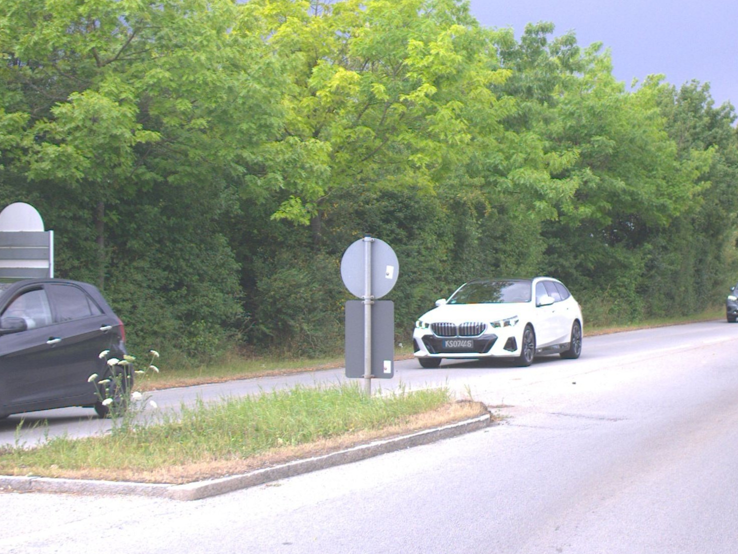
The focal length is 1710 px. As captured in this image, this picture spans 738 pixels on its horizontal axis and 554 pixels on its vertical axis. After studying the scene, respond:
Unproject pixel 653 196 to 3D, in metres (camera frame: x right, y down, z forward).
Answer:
(8.60, -2.40, 51.73)

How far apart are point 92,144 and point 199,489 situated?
14733 mm

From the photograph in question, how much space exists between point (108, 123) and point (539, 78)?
20.1 metres

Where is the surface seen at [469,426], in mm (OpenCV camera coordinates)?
(904, 1335, 15426)

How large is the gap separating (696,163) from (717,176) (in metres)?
4.54

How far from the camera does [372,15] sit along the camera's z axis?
34591 mm

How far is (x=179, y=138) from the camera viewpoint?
2709 centimetres

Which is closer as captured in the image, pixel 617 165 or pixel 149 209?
pixel 149 209

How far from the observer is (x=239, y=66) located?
2742 cm

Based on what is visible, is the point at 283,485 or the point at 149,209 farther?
the point at 149,209

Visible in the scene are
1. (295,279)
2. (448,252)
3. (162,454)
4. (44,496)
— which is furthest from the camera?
(448,252)

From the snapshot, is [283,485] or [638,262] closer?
[283,485]

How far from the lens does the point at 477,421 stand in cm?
1551

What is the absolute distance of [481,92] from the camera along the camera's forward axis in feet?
116

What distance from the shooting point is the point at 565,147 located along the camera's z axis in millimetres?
51040

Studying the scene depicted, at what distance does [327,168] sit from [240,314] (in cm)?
334

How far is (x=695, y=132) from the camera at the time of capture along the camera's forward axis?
5934cm

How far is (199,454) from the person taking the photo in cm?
1196

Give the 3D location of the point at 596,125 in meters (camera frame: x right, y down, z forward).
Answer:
(6.81, -4.49, 51.11)

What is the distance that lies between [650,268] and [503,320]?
2657 centimetres

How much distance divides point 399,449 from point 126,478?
3.21m

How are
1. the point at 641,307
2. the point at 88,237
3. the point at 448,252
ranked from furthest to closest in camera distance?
the point at 641,307 → the point at 448,252 → the point at 88,237

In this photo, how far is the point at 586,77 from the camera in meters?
51.4
